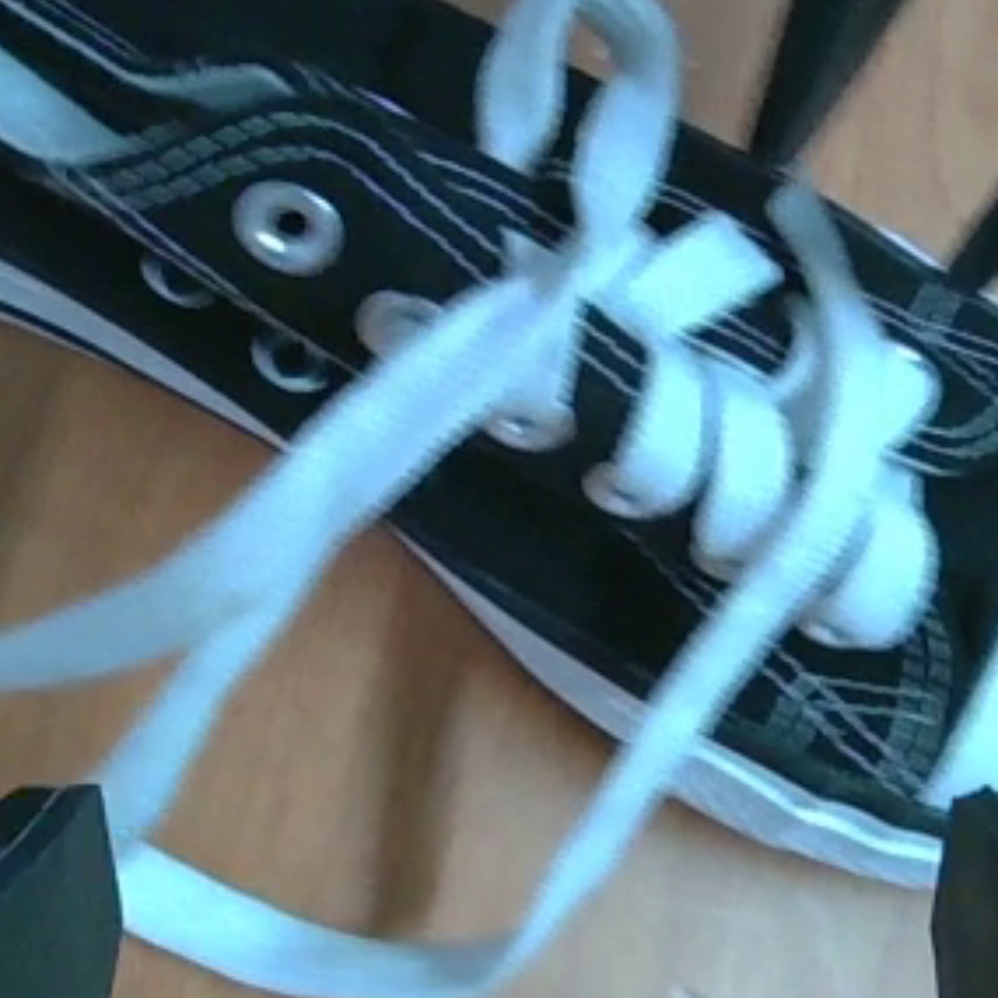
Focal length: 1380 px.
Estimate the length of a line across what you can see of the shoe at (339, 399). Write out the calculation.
Actual span ≈ 12.8 cm
Edge pixels: (151, 936), (473, 21)
Span in pixels = sqrt((473 - 151)^2 + (936 - 21)^2) = 970 px
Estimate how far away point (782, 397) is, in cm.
16.3
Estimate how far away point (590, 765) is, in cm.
19.8
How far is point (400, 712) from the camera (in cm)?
19.3
